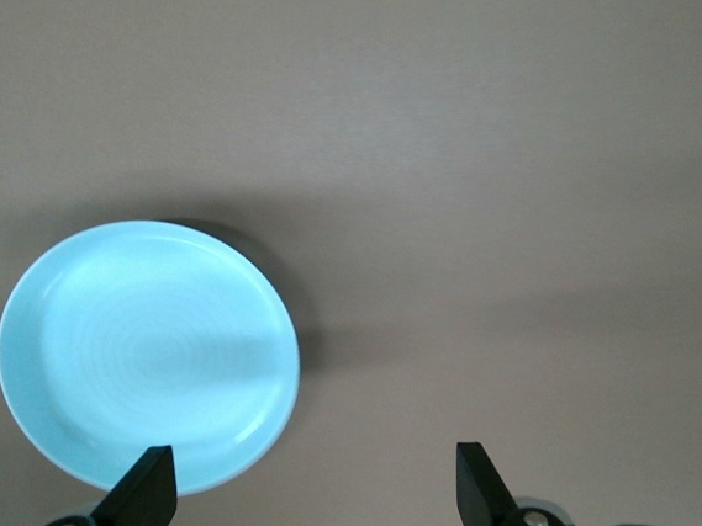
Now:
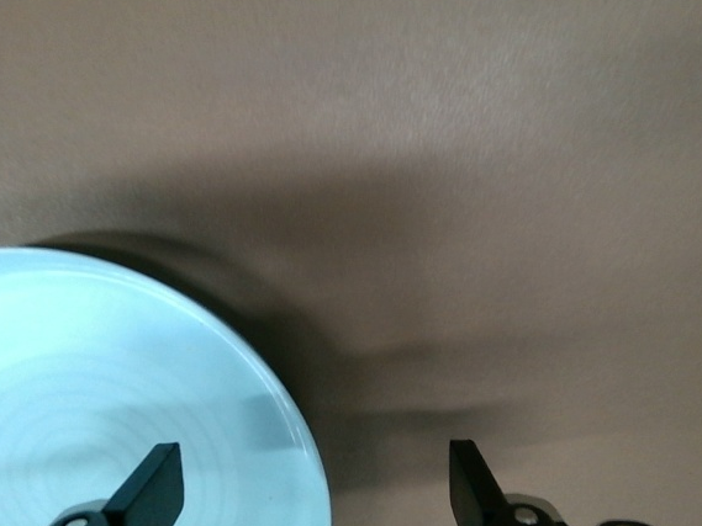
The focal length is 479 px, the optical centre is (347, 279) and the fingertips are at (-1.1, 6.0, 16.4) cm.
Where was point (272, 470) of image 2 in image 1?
[261, 384]
